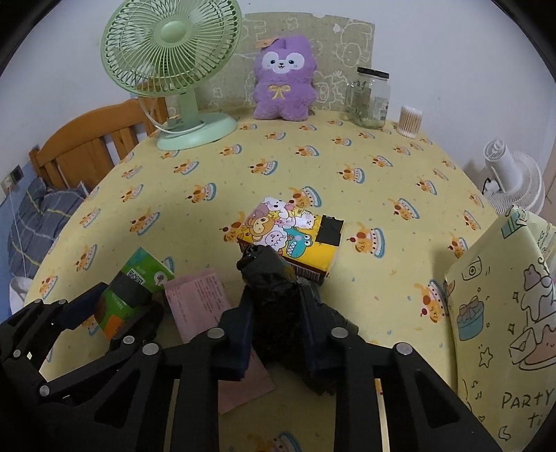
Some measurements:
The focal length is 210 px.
**Question:** Camera-to-spot at column 325, row 376 range?
**Answer:** It's roughly 0.063 m from the lens.

**Question:** Which of the two, the spot at column 335, row 353 or the spot at column 284, row 354, is further from the camera?
**Answer:** The spot at column 284, row 354 is the more distant one.

**Question:** What is the distance between the camera and the spot at column 435, row 159?
**Answer:** Depth: 0.321 m.

**Question:** Say which is more distant from the camera: the spot at column 127, row 186 or the spot at column 106, row 322.
**Answer:** The spot at column 127, row 186 is farther.

**Question:** distance between the spot at column 127, row 186 and the spot at column 335, row 353?
**Answer:** About 0.338 m.

